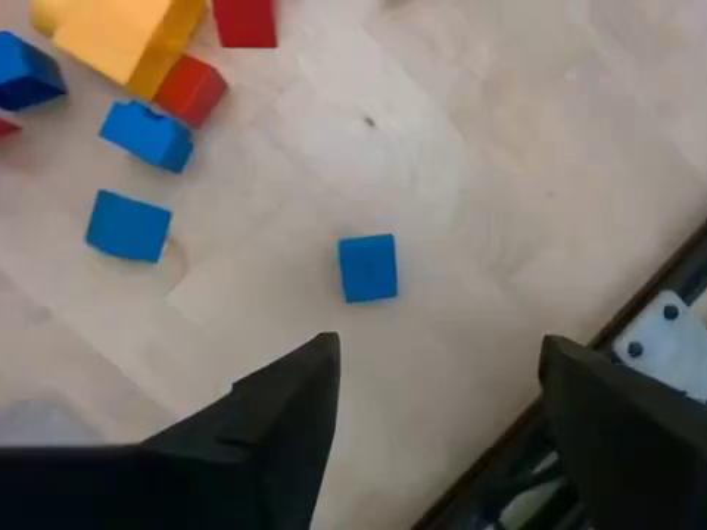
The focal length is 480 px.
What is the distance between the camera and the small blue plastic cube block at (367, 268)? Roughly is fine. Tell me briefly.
28 centimetres or so.
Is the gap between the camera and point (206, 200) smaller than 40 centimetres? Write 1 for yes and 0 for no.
1
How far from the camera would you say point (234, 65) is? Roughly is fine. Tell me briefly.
29 centimetres.
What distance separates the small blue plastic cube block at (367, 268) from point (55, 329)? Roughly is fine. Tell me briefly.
It's about 19 centimetres.
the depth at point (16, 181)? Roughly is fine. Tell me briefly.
Estimated at 28 centimetres.
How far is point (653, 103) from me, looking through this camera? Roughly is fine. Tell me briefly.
Roughly 29 centimetres from the viewpoint.
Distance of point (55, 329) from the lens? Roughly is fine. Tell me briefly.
29 centimetres, roughly.
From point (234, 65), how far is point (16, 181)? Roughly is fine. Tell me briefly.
Just about 14 centimetres.
